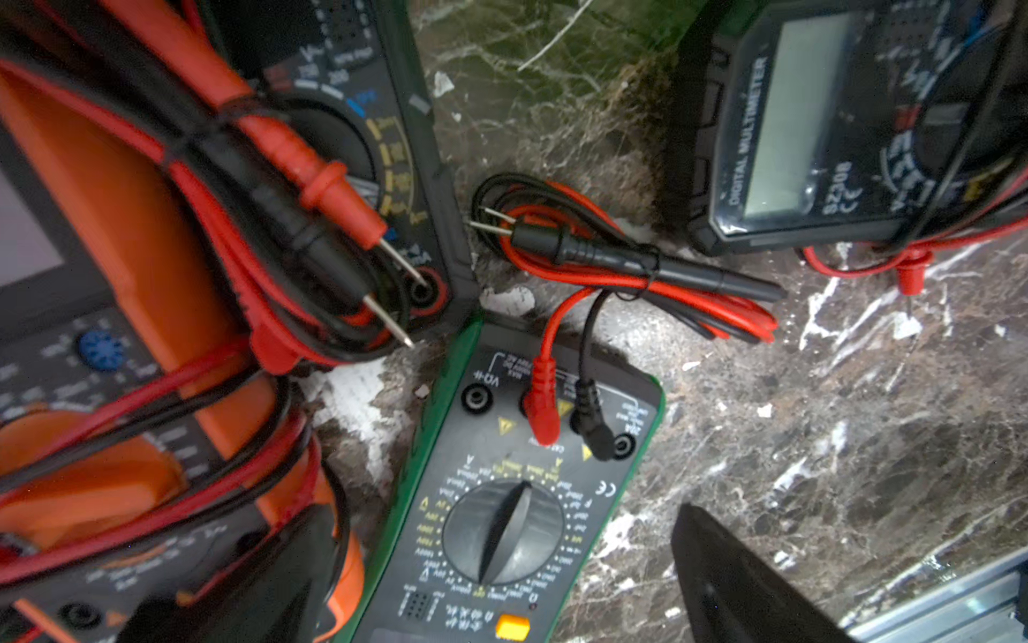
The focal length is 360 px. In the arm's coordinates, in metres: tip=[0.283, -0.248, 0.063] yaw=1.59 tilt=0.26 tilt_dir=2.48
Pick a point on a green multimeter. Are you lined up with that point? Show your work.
Green multimeter: at (501, 501)
Where the gripper would land: (489, 459)
Offset right in the image ≈ 0.005 m
Offset up in the image ≈ -0.016 m
Image right, in the arm's axes = (cos(yaw), sin(yaw)) = (cos(1.59), sin(1.59)) = (-0.019, 1.000)
Image up, in the arm's axes = (-sin(yaw), cos(yaw)) = (-1.000, -0.019)
Move = offset right · image right + offset up · image up = 0.005 · (-0.019, 1.000) + (-0.016) · (-1.000, -0.019) = (0.016, 0.005) m
New position = tip + move = (0.283, -0.248) + (0.016, 0.005) = (0.299, -0.243) m
Distance to move = √(0.016² + 0.005²) = 0.017 m
Lined up (within 0.02 m)? 0.017 < 0.02, so yes
